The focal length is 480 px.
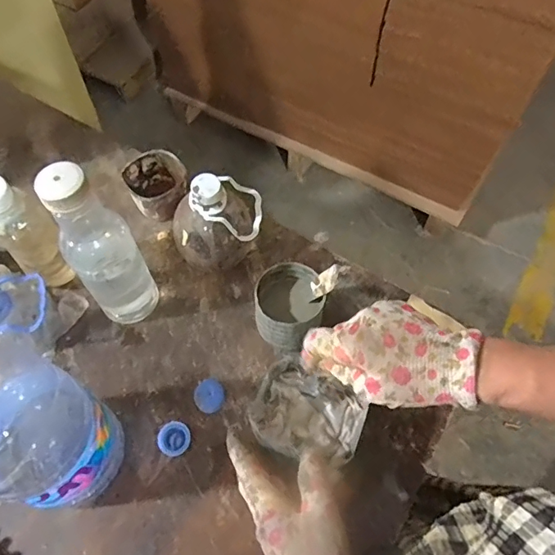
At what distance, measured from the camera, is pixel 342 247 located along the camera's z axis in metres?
1.629

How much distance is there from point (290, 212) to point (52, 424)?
152.1 centimetres

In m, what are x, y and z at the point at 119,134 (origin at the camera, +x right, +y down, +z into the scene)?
(-0.668, -0.606, 2.018)

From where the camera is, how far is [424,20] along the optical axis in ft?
3.498

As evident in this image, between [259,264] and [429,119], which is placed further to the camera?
[429,119]

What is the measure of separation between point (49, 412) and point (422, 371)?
27.5 cm

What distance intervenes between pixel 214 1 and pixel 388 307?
1274mm

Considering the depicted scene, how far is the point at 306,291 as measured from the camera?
50.2cm

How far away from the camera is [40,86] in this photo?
1.247 meters

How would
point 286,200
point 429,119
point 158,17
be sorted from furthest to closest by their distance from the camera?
1. point 286,200
2. point 158,17
3. point 429,119

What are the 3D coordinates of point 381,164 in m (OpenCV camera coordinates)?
(0.324, -0.353, 1.490)

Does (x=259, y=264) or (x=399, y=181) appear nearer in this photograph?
(x=259, y=264)

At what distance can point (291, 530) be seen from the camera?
0.338 metres

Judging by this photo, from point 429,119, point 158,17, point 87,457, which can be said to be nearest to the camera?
point 87,457

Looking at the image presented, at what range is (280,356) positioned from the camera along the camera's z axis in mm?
514

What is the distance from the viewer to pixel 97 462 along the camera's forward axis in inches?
15.91

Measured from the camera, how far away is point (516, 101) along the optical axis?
109.3cm

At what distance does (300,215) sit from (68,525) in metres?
1.432

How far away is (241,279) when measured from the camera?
0.567 metres

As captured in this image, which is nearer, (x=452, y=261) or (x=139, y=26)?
(x=452, y=261)

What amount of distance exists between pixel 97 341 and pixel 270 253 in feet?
0.734

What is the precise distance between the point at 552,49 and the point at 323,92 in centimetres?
60.2

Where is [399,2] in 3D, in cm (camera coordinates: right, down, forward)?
(27.3, -61.9, 106.9)
